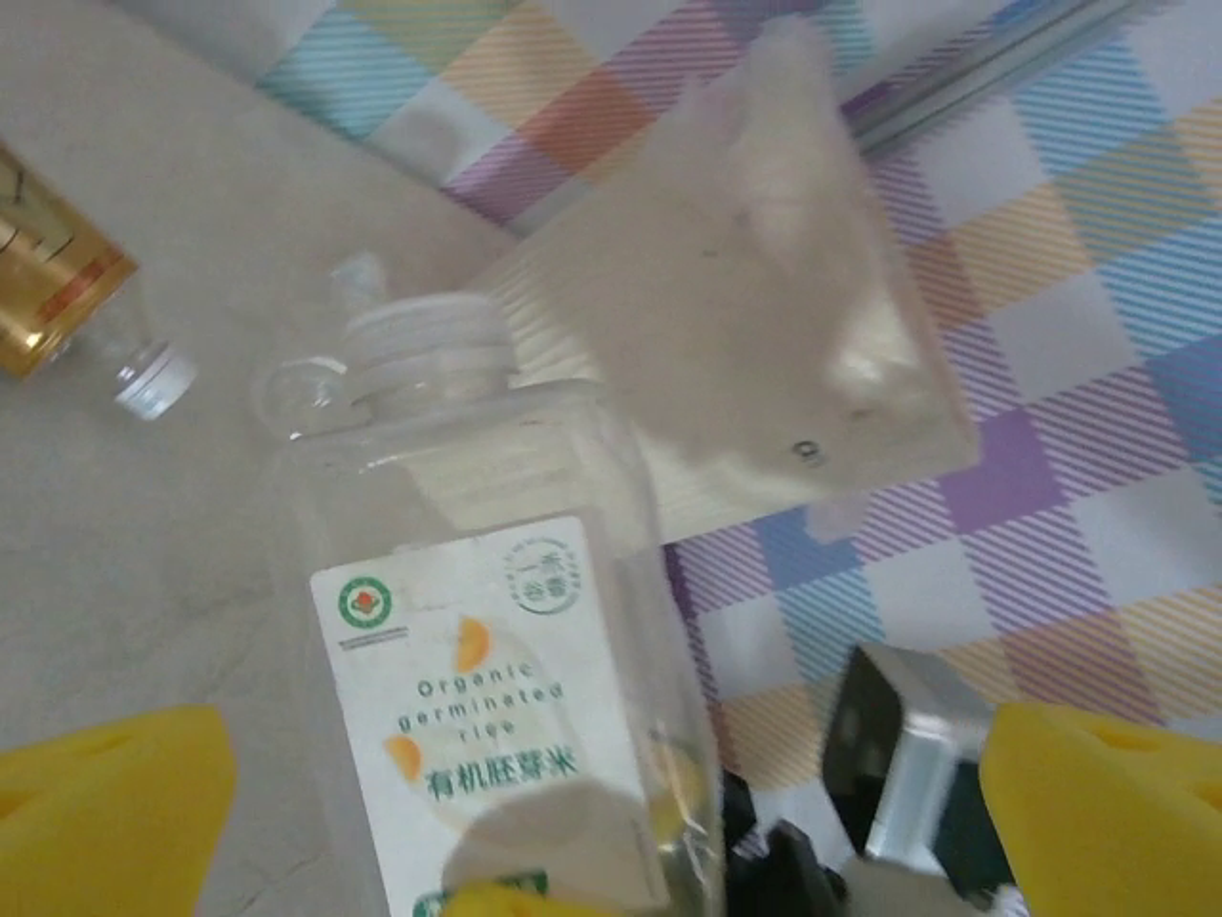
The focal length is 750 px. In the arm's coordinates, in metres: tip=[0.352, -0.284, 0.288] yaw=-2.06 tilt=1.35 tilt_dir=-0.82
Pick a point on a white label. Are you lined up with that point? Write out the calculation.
White label: pixel (468, 650)
Where the gripper would land, going straight down: left of the picture
Error right in the picture ≈ 0.028 m
Error up in the picture ≈ 0.041 m
Picture right, in the arm's axes = (cos(yaw), sin(yaw)) = (cos(-2.06), sin(-2.06)) = (-0.470, -0.883)
Picture up, in the arm's axes = (-sin(yaw), cos(yaw)) = (0.883, -0.470)
Move = error right · picture right + error up · picture up = 0.028 · (-0.470, -0.883) + 0.041 · (0.883, -0.470) = (0.023, -0.044) m
New position = tip + move = (0.352, -0.284) + (0.023, -0.044) = (0.375, -0.328) m
Distance to move = √(0.023² + (-0.044)²) = 0.050 m
Lined up (within 0.02 m)? 0.050 ≥ 0.02, so no
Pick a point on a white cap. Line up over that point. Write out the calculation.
White cap: pixel (163, 383)
Where the gripper would land, going straight down: left of the picture
Error right in the picture ≈ -0.008 m (as if seen from straight overhead; perspective puts the point's pixel right of the landing spot)
Error up in the picture ≈ 0.194 m
Picture right, in the arm's axes = (cos(yaw), sin(yaw)) = (cos(-2.06), sin(-2.06)) = (-0.470, -0.883)
Picture up, in the arm's axes = (-sin(yaw), cos(yaw)) = (0.883, -0.470)
Move = error right · picture right + error up · picture up = -0.008 · (-0.470, -0.883) + 0.194 · (0.883, -0.470) = (0.175, -0.084) m
New position = tip + move = (0.352, -0.284) + (0.175, -0.084) = (0.527, -0.368) m
Distance to move = √(0.175² + (-0.084)²) = 0.194 m
Lined up already (within 0.02 m)? 0.194 ≥ 0.02, so no
